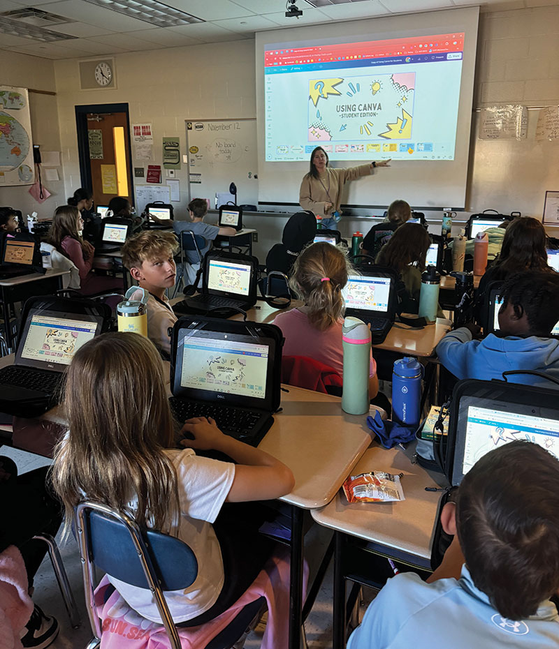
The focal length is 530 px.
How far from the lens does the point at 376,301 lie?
9.27ft

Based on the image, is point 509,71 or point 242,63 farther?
point 242,63

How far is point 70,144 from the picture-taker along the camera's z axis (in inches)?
321

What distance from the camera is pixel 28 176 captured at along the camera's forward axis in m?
7.65

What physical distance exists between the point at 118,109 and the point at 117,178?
3.30ft

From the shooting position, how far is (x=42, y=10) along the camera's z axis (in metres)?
5.38

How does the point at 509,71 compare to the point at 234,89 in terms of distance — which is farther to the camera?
the point at 234,89

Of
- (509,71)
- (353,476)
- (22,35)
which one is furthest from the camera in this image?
(22,35)

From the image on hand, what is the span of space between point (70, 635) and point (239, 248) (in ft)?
17.1

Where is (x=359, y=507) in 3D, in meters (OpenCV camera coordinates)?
(0.19, 0.44, 1.25)

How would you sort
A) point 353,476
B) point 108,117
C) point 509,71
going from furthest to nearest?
1. point 108,117
2. point 509,71
3. point 353,476

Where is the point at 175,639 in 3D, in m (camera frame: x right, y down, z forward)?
(-0.23, 0.69, 1.15)

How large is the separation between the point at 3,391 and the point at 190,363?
65 centimetres

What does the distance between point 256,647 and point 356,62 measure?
18.9 feet

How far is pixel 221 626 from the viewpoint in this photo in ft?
4.15

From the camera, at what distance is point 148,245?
7.96 ft

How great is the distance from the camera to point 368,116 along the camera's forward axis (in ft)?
19.5

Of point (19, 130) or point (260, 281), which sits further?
point (19, 130)

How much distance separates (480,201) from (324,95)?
2.14m

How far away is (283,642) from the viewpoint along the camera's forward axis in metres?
1.45

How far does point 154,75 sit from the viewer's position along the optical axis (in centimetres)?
716

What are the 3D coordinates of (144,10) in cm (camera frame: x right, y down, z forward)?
(-139, -324, 545)

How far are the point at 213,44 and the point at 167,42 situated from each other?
1.94 feet
